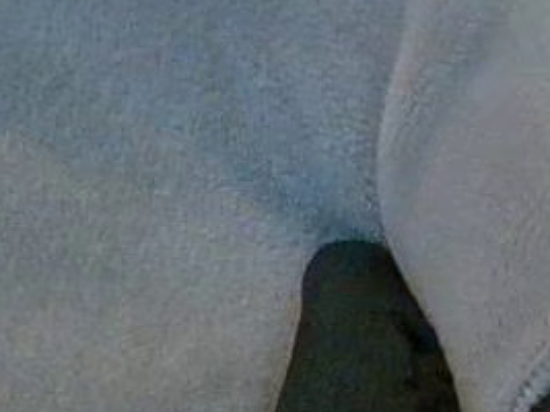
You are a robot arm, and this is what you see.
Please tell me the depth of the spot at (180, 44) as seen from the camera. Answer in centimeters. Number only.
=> 10.2
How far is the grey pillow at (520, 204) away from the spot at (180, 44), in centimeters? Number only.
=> 4.7
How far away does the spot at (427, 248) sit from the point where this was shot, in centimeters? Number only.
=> 7.9
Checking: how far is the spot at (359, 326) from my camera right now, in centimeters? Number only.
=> 7.2
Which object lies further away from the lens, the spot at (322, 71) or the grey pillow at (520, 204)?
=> spot at (322, 71)
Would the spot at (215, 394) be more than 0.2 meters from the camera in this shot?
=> No.
